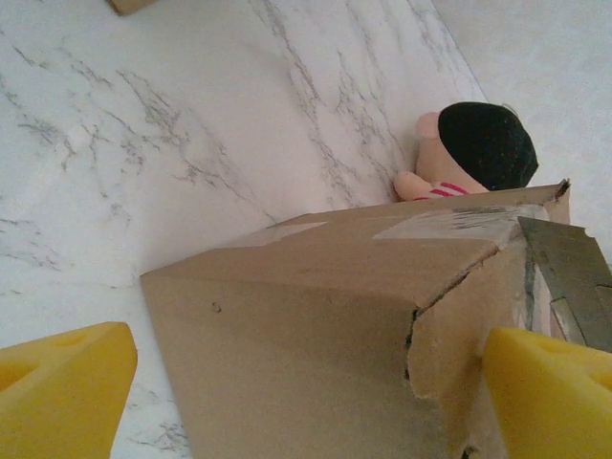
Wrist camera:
Of pixel (x=231, y=232) and pixel (x=129, y=144), the more remote from the camera is pixel (x=231, y=232).
Of pixel (x=465, y=19) and pixel (x=40, y=427), the one in front from the camera's view is pixel (x=40, y=427).
The distance separating pixel (x=193, y=80) and pixel (x=40, y=427) is roughly 0.204 meters.
From where the picture was taken, pixel (x=115, y=204) is about 0.192 meters away.
Measured from the camera, the closer of pixel (x=193, y=80) and pixel (x=233, y=411) is pixel (x=233, y=411).
